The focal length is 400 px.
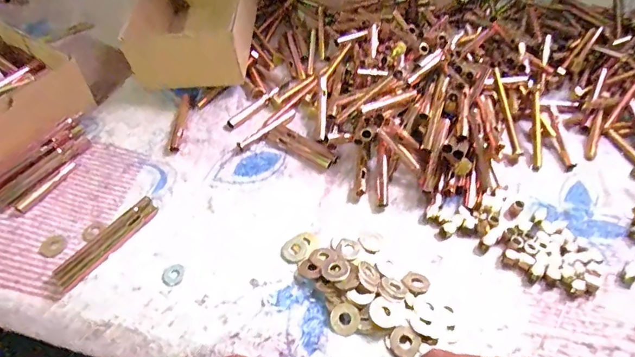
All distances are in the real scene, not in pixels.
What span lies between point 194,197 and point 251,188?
6.0 centimetres

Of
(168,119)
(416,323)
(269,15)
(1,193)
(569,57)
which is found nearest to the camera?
(416,323)

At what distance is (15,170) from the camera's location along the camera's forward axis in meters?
0.403

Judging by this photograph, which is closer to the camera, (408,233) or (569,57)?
(408,233)

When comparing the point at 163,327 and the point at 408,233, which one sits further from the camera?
the point at 408,233

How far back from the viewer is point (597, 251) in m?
0.383

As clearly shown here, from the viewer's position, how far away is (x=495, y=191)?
0.425 metres

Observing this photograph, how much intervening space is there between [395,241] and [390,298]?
0.066 m

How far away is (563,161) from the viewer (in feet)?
1.515

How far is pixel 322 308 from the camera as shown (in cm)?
34.9

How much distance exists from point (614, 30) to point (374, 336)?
1.864ft

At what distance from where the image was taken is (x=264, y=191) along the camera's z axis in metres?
0.431

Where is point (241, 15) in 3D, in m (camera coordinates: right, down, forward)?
(-0.098, -0.209, 0.518)

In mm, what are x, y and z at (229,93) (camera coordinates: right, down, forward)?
(-111, -108, 509)

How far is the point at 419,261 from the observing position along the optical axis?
382 mm

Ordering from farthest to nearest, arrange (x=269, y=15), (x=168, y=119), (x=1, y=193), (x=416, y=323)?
(x=269, y=15), (x=168, y=119), (x=1, y=193), (x=416, y=323)

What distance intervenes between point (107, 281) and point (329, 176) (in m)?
0.237

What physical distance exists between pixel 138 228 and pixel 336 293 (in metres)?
0.200

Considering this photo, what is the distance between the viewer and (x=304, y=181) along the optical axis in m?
0.437

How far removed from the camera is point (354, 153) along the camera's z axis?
1.529 ft

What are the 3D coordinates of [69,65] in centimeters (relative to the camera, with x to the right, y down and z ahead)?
(-26.7, -12.1, 43.4)

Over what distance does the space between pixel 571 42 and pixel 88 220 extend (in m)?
0.645
